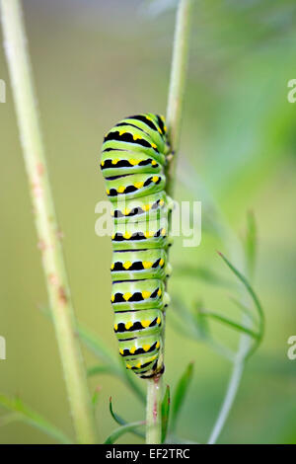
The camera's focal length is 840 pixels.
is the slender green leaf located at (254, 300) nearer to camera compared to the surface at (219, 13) yes
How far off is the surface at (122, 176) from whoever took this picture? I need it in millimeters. 152 mm
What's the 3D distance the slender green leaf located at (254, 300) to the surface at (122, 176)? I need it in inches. 1.3 in
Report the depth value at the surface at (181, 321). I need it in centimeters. 17.6 cm
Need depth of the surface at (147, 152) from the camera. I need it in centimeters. 15.3 cm
